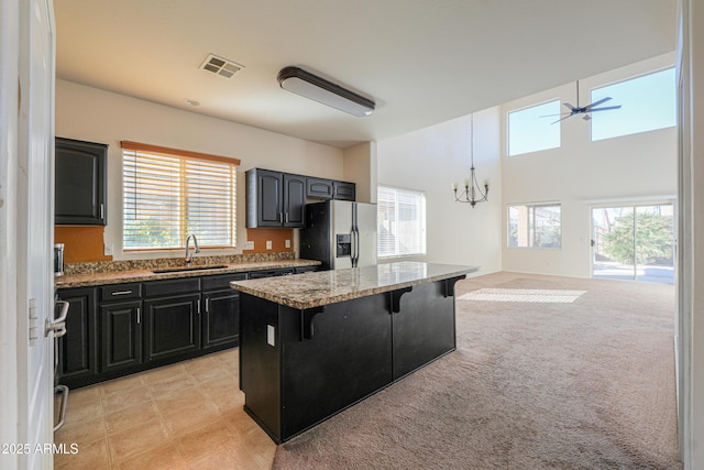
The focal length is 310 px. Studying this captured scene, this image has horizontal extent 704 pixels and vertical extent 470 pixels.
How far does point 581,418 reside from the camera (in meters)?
2.14

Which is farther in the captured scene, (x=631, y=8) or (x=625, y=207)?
(x=625, y=207)

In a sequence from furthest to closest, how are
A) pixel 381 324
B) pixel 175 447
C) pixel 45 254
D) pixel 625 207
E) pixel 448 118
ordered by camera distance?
pixel 625 207, pixel 448 118, pixel 381 324, pixel 175 447, pixel 45 254

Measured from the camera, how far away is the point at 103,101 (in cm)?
324

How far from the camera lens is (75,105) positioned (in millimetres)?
3088

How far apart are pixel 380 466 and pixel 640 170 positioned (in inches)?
354

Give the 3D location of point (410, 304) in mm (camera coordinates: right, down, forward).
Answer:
(537, 632, 2854)

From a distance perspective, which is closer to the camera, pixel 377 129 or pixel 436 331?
pixel 436 331

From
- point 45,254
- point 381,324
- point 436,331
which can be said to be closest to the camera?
point 45,254

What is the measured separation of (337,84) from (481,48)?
1342mm

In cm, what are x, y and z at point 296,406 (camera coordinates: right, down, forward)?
(-36, 110, 200)

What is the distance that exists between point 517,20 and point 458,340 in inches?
124

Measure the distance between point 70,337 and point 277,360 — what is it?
6.49ft

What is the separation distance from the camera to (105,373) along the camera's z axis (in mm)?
2754

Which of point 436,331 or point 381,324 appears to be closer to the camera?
point 381,324

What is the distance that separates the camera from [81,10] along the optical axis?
6.85 ft

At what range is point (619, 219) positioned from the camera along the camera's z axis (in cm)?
771

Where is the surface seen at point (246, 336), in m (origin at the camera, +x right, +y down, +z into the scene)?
(-0.76, 0.73, 2.25)

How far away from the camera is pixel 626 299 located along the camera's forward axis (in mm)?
5570

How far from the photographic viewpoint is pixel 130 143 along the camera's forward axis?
3371 mm

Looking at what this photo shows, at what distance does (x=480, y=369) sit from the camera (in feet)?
9.59

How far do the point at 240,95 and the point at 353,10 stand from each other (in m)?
1.74

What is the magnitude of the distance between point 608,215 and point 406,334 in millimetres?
7966
